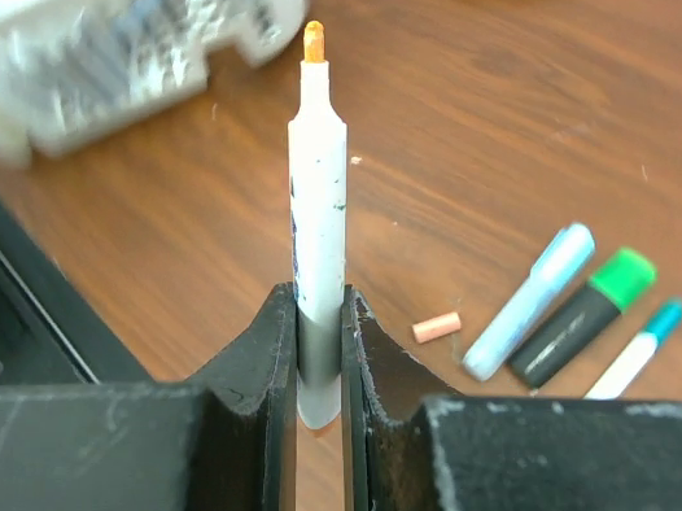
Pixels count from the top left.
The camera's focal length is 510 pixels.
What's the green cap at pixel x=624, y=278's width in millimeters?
Somewhere near 34 millimeters.

